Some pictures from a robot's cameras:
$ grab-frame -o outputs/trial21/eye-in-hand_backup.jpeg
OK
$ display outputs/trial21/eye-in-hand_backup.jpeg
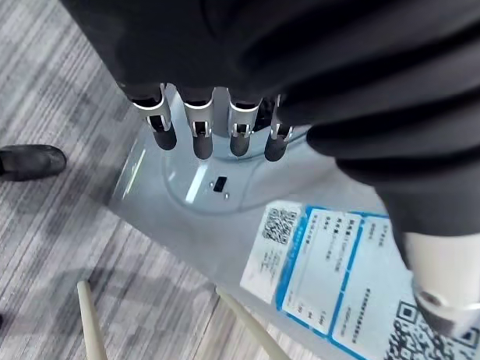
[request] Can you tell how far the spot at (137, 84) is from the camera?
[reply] 8.3 centimeters.
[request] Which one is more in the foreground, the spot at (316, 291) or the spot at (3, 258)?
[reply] The spot at (316, 291) is the nearer one.
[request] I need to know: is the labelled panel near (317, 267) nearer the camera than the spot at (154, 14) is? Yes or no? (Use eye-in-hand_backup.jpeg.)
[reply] No.
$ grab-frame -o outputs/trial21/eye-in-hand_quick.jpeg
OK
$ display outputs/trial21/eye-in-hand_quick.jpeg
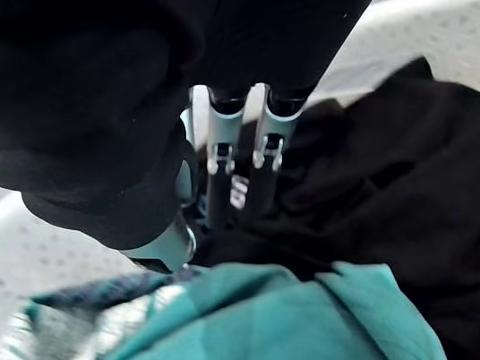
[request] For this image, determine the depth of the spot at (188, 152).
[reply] I'd estimate 7.5 centimeters.
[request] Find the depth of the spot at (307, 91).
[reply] Close to 8.8 centimeters.
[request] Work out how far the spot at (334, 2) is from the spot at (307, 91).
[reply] Approximately 3.1 centimeters.
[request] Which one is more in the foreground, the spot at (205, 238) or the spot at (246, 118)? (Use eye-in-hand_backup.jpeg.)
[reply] The closer one is the spot at (246, 118).
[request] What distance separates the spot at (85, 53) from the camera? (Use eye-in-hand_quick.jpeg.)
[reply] 3.6 centimeters, roughly.
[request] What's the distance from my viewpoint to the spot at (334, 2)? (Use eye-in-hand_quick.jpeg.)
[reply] 5.8 centimeters or so.
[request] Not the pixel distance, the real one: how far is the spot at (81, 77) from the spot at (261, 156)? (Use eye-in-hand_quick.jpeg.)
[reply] Estimated: 8.6 centimeters.
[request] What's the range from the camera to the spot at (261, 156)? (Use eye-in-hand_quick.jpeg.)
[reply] Roughly 11.7 centimeters.
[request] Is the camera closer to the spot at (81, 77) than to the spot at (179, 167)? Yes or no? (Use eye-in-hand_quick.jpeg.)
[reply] Yes.
